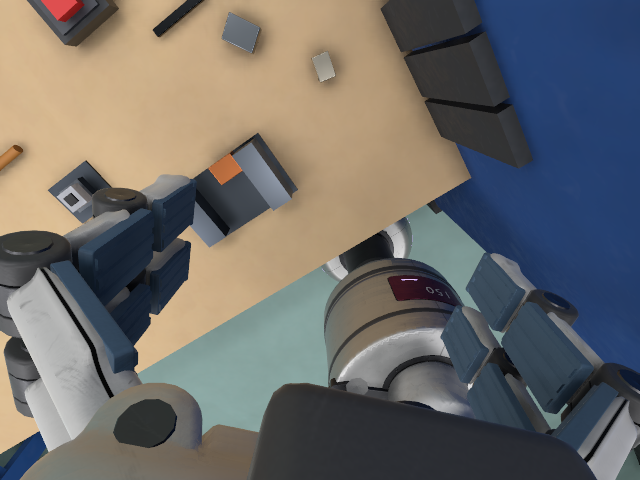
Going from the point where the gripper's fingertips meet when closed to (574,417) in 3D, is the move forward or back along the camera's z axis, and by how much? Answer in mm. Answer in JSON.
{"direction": "back", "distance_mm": 79}

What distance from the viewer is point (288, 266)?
81.3 centimetres

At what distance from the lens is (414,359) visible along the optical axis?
610 millimetres

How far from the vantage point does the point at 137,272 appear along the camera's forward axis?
0.103m

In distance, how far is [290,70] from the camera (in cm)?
63.8

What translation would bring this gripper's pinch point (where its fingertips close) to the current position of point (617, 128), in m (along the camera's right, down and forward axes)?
(0.240, -0.103, 0.133)

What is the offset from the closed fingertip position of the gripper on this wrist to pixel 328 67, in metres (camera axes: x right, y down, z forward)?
(0.011, -0.320, 0.466)

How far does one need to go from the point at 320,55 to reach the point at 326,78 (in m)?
0.038

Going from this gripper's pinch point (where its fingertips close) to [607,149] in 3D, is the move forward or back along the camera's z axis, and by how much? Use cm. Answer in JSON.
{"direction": "forward", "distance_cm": 15.7}

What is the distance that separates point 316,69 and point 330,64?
2.6 cm

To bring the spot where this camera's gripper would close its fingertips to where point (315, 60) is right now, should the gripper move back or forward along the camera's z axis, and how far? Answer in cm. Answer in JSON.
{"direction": "forward", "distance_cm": 46.1}

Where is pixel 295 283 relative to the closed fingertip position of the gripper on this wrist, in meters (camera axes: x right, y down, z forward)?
(-0.128, 0.209, 1.584)

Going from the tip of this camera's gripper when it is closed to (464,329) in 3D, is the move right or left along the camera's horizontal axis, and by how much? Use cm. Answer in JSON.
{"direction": "right", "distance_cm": 5.6}

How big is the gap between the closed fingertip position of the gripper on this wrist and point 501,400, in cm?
7.8

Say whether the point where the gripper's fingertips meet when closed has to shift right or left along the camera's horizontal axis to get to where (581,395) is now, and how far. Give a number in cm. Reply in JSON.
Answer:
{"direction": "right", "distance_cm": 6.5}

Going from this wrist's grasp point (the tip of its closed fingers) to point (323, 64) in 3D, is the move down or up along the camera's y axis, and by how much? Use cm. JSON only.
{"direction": "up", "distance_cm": 32.4}

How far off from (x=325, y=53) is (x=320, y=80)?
0.044m

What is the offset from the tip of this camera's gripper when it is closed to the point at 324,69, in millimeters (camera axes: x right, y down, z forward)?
(4, -317, 467)

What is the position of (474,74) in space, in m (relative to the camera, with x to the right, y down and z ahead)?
(0.186, -0.200, 0.414)

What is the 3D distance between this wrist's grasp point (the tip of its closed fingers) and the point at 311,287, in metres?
1.615
